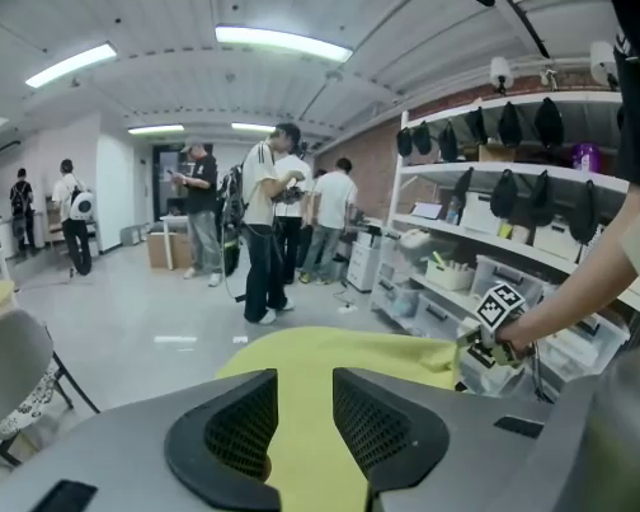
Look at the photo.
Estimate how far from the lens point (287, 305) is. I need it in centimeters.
184.6 cm
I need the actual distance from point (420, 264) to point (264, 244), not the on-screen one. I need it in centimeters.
121.4 cm
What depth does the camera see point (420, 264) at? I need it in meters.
1.472 m
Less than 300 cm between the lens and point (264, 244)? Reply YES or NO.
YES
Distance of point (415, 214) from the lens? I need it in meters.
1.750 m
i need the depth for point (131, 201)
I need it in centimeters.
324.3 cm
